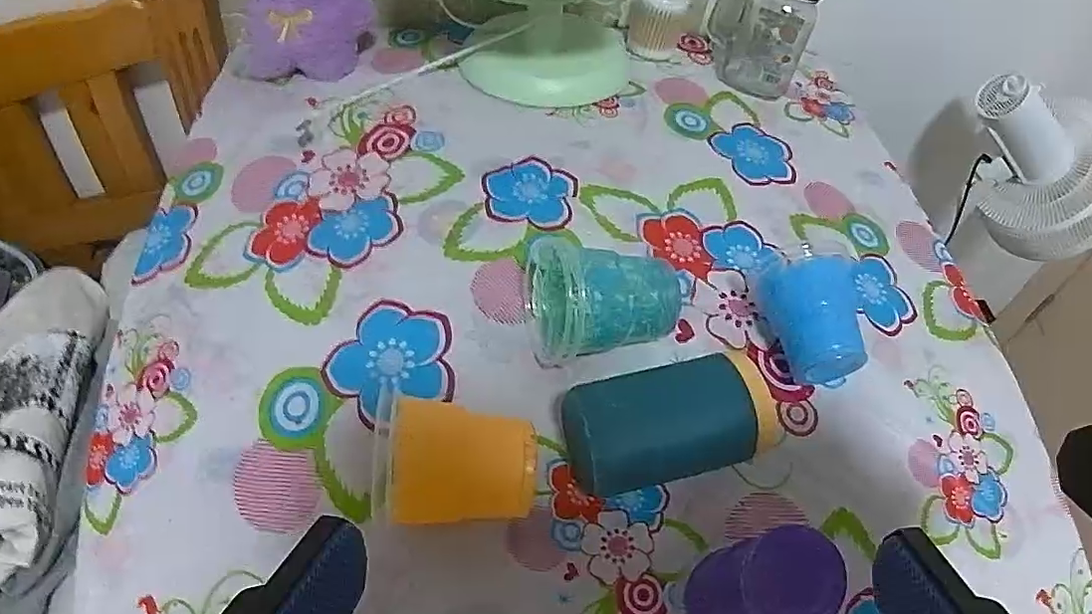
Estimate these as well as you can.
1. Width of the orange cup seen at [456, 475] please. Give it in m. Tell me briefly.
About 0.071 m across.
2. Which is closer: the small jar seen at [657, 19], the purple cup seen at [764, 594]? Answer in a sentence.
The purple cup is closer.
3. In the actual world, the white floor fan seen at [1053, 176] is how far from the light blue cup seen at [814, 315]? Give it in m. Answer in a sentence.
They're about 0.628 m apart.
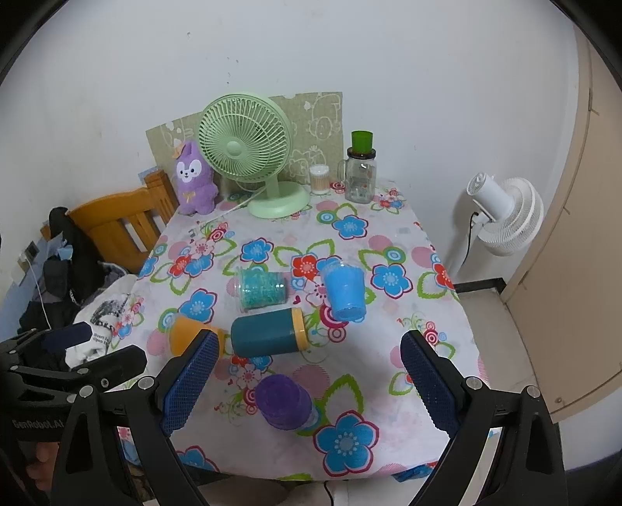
4. Width of the light blue cup seen at [345, 290] please. Give it in m. Tell me briefly.
About 0.061 m across.
5. Which is closer: the teal glitter cup seen at [262, 290], the orange cup seen at [183, 339]? Answer in a sentence.
The orange cup is closer.
6. In the actual world, the teal glitter cup seen at [262, 290] is how far from the purple cup seen at [284, 401]? Give it in m. Answer in a sentence.
They're about 0.187 m apart.
